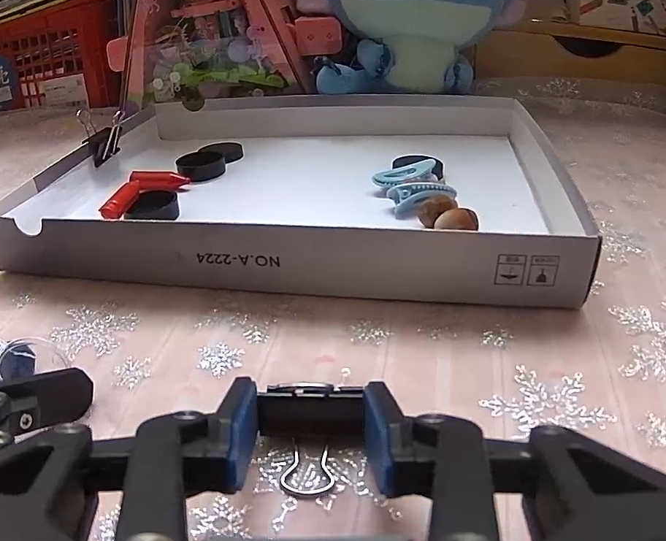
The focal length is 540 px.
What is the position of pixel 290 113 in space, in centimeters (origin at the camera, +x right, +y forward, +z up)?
(-3.4, 42.3, 12.6)

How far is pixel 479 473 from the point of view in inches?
3.02

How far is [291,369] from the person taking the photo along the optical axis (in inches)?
7.85

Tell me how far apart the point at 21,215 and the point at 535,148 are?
0.317 m

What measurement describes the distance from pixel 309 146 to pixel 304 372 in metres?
0.245

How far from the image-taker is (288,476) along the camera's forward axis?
155 millimetres

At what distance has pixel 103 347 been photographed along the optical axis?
0.692 feet

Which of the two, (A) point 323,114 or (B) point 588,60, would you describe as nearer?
(A) point 323,114

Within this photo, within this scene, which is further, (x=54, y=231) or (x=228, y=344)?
(x=54, y=231)

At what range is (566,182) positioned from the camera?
10.31 inches

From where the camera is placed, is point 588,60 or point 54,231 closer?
point 54,231

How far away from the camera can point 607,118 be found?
1.477 feet

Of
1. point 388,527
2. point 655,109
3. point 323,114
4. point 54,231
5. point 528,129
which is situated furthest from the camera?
point 655,109

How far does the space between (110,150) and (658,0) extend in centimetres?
53.6

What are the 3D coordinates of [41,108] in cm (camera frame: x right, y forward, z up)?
(-34.7, 56.3, 19.4)

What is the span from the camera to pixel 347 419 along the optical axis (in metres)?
0.151

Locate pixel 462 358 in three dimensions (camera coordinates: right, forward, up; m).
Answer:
(0.049, 0.201, -0.034)

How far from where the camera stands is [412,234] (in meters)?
0.213

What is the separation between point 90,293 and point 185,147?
0.690 feet

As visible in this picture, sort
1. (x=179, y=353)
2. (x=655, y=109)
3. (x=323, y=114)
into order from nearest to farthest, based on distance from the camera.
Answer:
(x=179, y=353), (x=323, y=114), (x=655, y=109)

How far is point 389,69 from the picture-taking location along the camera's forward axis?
0.411 meters

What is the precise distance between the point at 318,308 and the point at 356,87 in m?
0.246

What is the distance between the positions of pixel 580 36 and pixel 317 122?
288 millimetres
